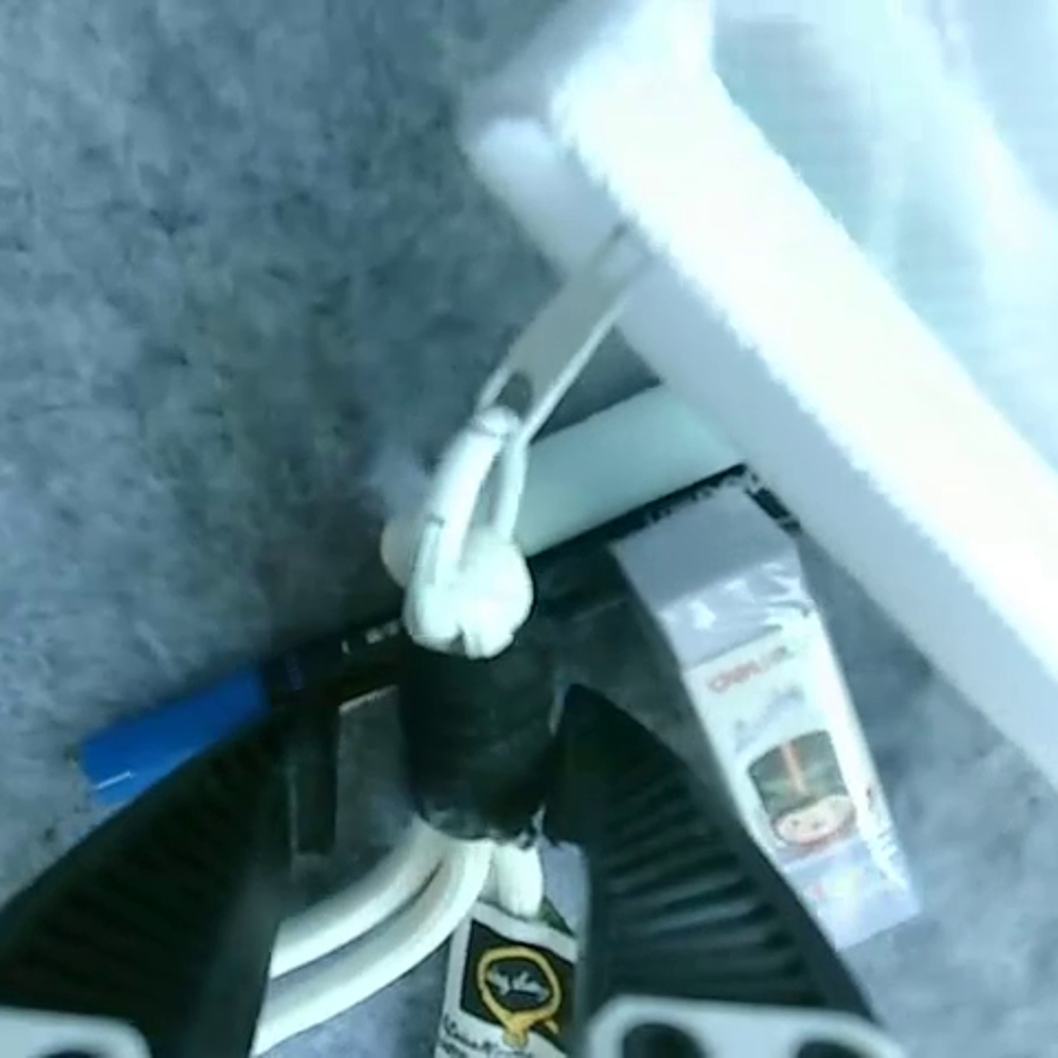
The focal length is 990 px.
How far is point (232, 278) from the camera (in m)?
0.11
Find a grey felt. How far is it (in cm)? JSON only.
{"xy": [1, 400], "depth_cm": 11.5}
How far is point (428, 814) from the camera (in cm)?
11.1
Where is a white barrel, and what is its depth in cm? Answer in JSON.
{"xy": [644, 446], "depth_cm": 11.1}
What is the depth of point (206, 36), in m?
0.10
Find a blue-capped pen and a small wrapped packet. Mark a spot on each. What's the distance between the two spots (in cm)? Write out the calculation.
Blue-capped pen: at (166, 735), depth ≈ 12.4 cm
Small wrapped packet: at (765, 730), depth ≈ 10.8 cm
Gap in the image plane ≈ 6.9 cm
Depth gap = 12.4 - 10.8 = 1.6 cm
Total distance = sqrt(gap in the image plane^2 + depth gap^2) = sqrt(6.9^2 + 1.6^2) = 7.1 cm
